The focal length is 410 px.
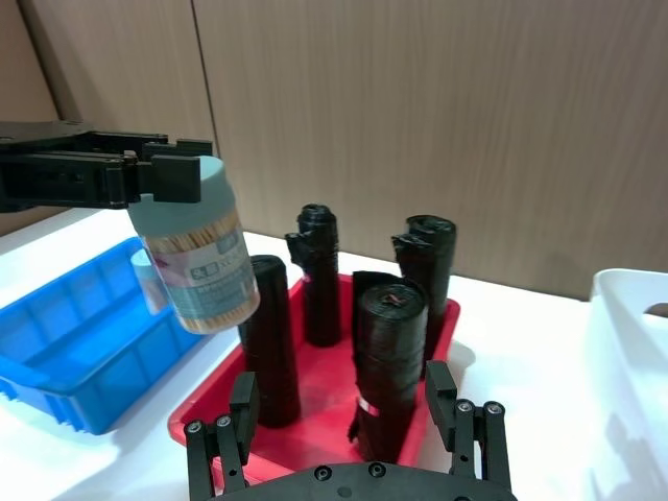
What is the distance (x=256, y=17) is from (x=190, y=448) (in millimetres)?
579

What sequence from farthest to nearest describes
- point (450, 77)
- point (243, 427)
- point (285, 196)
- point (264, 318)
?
point (285, 196)
point (450, 77)
point (264, 318)
point (243, 427)

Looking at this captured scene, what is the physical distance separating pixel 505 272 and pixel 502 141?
0.181m

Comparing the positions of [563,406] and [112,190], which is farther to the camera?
[563,406]

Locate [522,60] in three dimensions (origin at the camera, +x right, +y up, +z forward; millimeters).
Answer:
(205, 206, 440)

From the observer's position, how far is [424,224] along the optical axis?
373 mm

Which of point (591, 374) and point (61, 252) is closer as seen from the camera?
point (591, 374)

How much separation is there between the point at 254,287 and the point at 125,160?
98 millimetres

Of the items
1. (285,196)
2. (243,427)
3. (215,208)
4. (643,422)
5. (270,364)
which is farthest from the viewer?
(285,196)

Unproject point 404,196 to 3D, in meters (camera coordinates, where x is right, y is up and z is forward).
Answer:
(0.102, 0.076, 0.579)

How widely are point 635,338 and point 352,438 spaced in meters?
0.293

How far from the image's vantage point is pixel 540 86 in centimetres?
44.3

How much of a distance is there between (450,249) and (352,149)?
0.902ft

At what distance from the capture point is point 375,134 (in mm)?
556

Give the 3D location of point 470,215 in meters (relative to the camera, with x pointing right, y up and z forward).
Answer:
(0.184, 0.047, 0.546)

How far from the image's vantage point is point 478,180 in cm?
52.0

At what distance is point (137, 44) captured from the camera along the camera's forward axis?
2.192 ft

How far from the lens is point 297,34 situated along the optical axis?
542 millimetres

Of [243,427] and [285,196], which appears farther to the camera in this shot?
[285,196]

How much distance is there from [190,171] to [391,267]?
19.23 inches

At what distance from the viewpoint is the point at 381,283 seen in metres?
0.290

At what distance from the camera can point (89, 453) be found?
1.191ft

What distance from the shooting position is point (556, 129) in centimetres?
45.5
